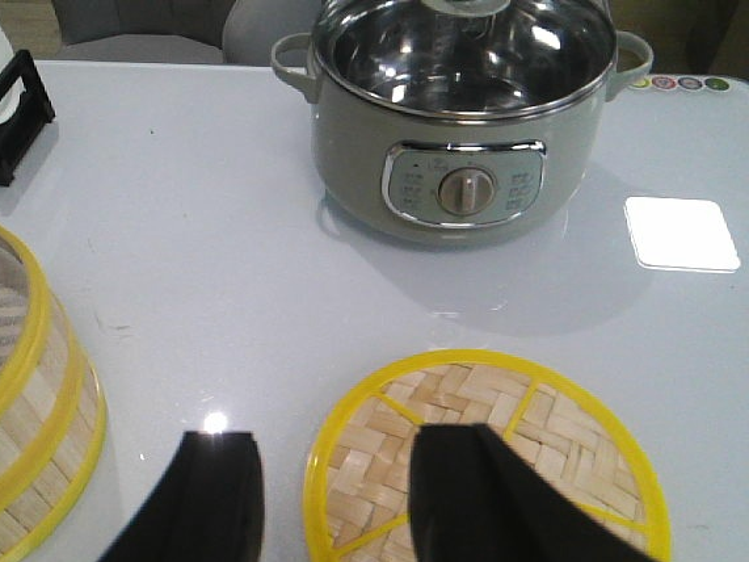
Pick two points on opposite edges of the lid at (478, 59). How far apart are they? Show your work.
Actual size ≈ 22.1 cm
Edges: (318, 59), (614, 59)
Size in pixels = 614 − 318 = 296 px
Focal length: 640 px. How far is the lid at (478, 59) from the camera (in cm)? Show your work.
Distance from the camera = focal length × actual size ÷ size in pixels = 640 × 22.1 ÷ 296 = 47.8 cm
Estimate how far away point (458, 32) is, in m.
0.496
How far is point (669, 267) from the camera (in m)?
0.547
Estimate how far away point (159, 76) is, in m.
0.758
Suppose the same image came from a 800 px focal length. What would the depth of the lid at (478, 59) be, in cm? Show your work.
Distance from the camera = focal length × actual size ÷ size in pixels = 800 × 22.1 ÷ 296 = 59.7 cm
